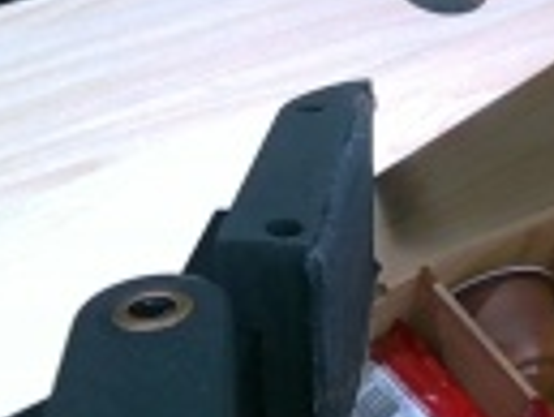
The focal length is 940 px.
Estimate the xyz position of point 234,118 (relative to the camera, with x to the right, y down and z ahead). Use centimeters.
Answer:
(-1.8, -4.0, 42.1)

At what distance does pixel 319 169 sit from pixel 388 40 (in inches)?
15.13

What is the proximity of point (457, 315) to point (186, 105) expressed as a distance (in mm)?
197

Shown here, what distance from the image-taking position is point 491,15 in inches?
18.74

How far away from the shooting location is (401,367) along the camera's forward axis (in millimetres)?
272

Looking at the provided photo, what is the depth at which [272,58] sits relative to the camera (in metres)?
0.448

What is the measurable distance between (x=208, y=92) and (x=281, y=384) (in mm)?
358

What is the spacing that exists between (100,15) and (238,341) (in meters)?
0.408

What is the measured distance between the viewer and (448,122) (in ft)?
1.389

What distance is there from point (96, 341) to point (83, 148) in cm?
34.4

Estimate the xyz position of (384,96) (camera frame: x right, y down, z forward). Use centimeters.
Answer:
(5.0, -5.2, 43.4)

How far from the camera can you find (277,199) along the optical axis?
0.274 ft

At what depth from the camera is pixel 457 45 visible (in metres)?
0.459

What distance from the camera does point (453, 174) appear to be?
104mm

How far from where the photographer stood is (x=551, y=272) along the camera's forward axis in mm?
322

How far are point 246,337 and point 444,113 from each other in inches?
14.21

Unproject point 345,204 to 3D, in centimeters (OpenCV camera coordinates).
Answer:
(0.7, 0.0, 9.0)

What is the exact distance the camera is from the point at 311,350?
79 millimetres
